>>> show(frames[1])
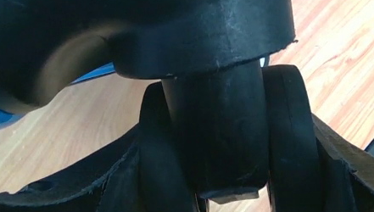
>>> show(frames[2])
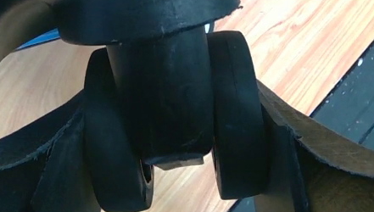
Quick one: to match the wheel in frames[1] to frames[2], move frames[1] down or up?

up

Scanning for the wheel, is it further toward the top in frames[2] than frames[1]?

yes

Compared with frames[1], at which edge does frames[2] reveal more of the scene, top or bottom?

bottom

